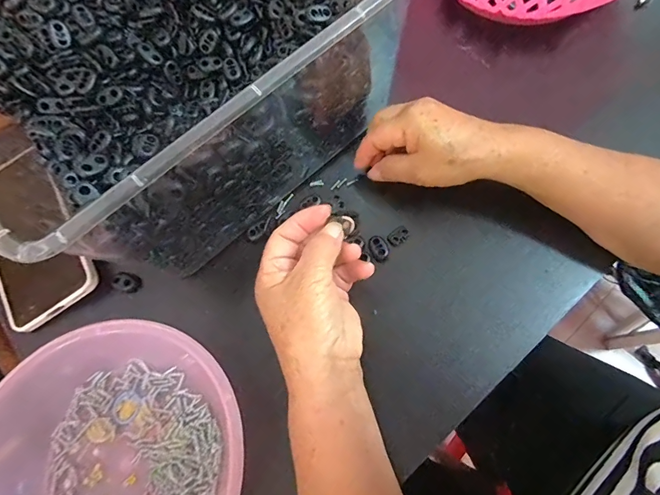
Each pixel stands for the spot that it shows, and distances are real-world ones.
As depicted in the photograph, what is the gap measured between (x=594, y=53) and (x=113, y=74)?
3.352 ft

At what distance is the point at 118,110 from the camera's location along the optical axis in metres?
0.328

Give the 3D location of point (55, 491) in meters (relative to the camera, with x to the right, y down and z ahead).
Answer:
(-0.194, 0.175, 0.298)

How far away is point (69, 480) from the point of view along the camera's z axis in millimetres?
299

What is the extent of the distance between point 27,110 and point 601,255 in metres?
0.471

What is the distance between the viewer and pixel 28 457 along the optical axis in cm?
30.3

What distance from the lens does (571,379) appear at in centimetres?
44.1

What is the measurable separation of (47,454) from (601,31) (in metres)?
1.156

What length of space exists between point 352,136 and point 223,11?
0.495 ft

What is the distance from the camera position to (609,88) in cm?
91.4

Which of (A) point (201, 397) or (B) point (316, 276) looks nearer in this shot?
(B) point (316, 276)

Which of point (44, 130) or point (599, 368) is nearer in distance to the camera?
point (44, 130)

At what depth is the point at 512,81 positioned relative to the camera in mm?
1010

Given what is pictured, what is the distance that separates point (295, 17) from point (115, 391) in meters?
0.323

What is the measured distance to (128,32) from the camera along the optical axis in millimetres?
341

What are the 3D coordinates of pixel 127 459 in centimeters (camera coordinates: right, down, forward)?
(-14.5, 15.4, 29.7)

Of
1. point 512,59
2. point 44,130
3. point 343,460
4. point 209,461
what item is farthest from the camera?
point 512,59

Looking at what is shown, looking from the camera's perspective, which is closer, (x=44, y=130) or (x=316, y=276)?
(x=316, y=276)

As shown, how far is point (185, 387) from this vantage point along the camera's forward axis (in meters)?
0.310

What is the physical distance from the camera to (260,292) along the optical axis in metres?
0.257

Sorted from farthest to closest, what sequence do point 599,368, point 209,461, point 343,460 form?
point 599,368, point 209,461, point 343,460

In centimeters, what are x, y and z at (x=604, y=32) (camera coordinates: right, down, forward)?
(61.9, -48.5, 80.5)

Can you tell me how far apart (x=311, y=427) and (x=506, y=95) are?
1.103 metres
